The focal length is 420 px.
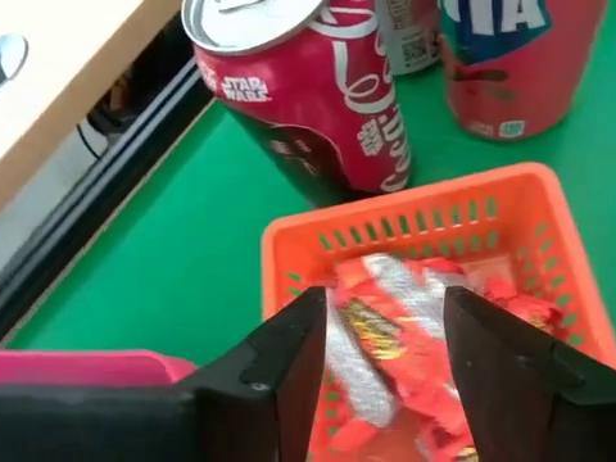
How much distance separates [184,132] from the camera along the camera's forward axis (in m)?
0.299

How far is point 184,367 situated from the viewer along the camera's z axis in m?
0.162

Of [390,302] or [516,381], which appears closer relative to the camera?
[516,381]

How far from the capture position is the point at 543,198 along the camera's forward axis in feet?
0.469

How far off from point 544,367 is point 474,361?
2.2 centimetres

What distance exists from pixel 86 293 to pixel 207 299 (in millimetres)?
92

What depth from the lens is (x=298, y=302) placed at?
0.094 m

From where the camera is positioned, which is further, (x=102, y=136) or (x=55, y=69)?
(x=55, y=69)

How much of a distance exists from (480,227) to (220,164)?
0.173 m

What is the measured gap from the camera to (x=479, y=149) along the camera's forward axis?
215mm

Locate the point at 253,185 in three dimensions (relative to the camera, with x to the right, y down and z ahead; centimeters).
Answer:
(-3.3, -2.8, 26.0)

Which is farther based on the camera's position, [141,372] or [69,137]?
[69,137]

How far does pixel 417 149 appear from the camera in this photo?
0.750 feet

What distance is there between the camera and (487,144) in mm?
215

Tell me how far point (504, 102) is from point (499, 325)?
13.6cm

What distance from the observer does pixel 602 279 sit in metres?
0.173

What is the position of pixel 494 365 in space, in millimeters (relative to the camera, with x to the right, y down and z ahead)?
(34, 25, 74)
